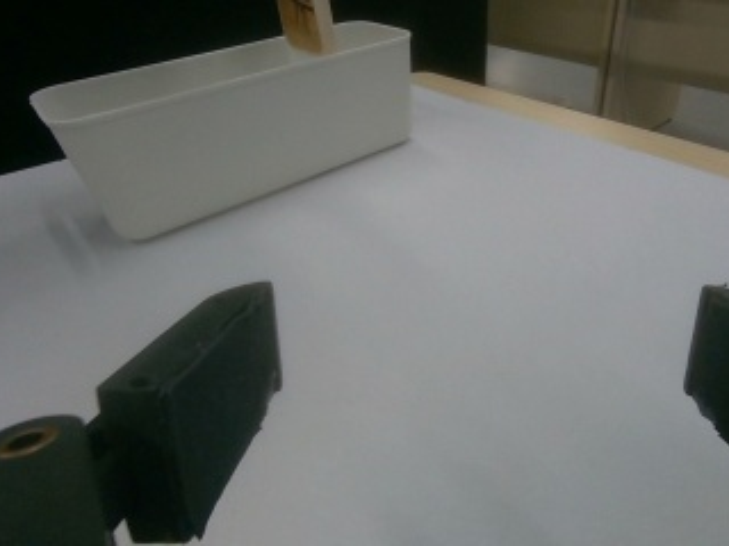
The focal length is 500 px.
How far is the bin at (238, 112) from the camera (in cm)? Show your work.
Physical size ≈ 26.2 cm
Edge pixels: (77, 170), (408, 47)
Size in the image = √((408 - 77)² + (170 - 47)²) = 353 px
Distance = focal length · physical size / size in the image = 500 · 26.2 / 353 = 37.1 cm
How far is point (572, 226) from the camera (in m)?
0.346
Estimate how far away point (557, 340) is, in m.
0.261
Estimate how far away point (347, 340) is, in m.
0.270
